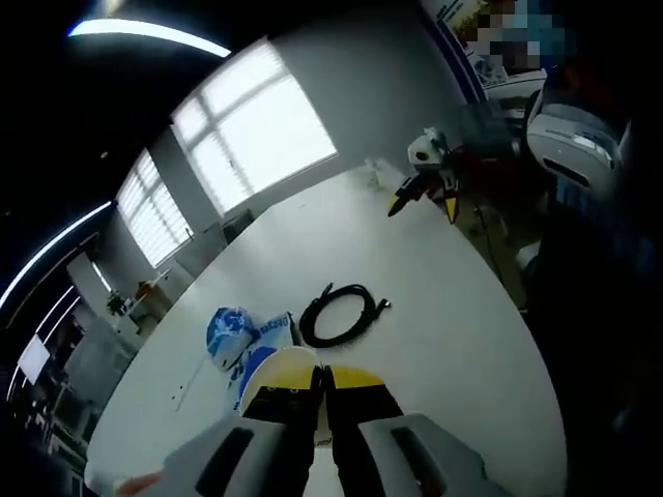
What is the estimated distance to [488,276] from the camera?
25.0 cm

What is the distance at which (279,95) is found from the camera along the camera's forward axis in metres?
1.825

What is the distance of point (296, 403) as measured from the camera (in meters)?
0.074

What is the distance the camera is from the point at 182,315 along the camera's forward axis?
2.333ft

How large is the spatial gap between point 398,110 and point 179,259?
2343mm

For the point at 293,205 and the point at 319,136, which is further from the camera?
the point at 319,136

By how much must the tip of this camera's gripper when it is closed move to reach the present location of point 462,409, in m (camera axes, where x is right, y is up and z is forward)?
(0.130, -0.087, 0.018)

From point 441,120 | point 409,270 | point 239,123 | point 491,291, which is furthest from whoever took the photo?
point 239,123

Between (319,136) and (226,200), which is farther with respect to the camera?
(226,200)

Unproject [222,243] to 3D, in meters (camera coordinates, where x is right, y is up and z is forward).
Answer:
(-0.954, 0.174, 1.830)

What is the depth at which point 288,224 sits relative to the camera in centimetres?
102.3

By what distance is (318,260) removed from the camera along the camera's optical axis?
1.785 ft

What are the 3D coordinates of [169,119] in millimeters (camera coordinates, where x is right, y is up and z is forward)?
(-2212, 2010, 1962)

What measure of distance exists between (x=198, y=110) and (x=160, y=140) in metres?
0.813

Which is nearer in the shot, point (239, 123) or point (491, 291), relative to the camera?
point (491, 291)

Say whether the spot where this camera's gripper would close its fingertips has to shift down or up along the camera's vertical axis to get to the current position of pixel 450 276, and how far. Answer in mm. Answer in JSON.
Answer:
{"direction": "up", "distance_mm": 29}

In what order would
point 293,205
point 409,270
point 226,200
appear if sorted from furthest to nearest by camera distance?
point 226,200, point 293,205, point 409,270

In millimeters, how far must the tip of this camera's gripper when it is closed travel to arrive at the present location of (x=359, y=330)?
182

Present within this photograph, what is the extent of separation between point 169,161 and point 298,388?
3495 millimetres

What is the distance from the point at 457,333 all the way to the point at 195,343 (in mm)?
587

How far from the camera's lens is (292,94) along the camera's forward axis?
1810 mm

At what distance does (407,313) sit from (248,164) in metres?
2.611

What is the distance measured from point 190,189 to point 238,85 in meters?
1.558

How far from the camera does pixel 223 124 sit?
6.734 ft

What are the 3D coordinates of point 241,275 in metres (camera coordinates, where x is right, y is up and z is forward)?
(-0.299, -0.045, 0.728)

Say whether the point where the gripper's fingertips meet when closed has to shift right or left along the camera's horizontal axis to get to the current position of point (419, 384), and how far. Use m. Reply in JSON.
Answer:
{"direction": "right", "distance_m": 0.099}

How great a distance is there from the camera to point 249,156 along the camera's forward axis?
2259mm
